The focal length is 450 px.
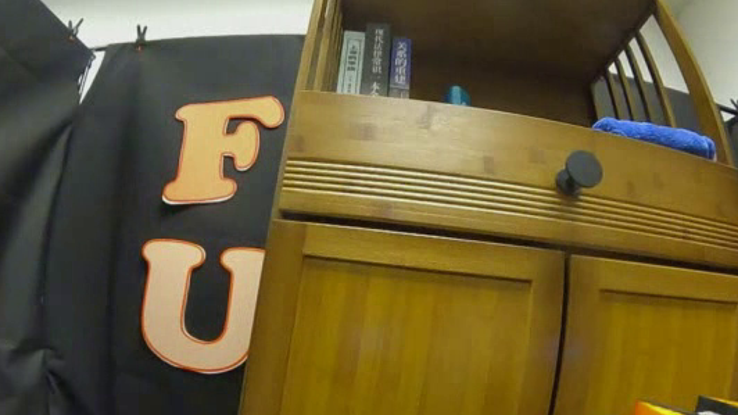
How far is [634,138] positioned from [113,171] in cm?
107.5

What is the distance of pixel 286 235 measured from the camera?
1.269 feet

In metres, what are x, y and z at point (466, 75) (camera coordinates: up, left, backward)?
(0.316, -0.213, -0.890)

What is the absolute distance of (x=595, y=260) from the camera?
385 mm

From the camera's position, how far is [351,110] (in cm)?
45.0

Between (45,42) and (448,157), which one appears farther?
(45,42)

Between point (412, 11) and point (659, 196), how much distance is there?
0.599 metres

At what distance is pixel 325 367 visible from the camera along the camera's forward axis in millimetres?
352

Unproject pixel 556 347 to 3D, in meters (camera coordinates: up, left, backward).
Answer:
(-0.138, -0.178, -0.365)

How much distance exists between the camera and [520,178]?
1.369 ft

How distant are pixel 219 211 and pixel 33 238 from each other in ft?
1.460

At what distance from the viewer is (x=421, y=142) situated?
432mm

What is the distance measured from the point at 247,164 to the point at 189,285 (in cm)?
33.3

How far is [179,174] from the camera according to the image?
963 mm

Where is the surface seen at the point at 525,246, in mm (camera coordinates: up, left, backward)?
(-37, -145, -391)

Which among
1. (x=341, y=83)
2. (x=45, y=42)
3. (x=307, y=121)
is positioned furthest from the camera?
(x=45, y=42)

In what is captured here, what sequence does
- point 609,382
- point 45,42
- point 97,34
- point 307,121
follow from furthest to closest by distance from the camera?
point 97,34 → point 45,42 → point 307,121 → point 609,382

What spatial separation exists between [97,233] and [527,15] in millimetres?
1082

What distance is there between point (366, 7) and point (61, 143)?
2.696 ft

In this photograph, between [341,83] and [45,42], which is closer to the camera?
[341,83]

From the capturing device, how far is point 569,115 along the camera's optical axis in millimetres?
878

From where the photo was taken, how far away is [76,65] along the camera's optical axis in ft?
3.336

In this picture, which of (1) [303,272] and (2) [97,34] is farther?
(2) [97,34]
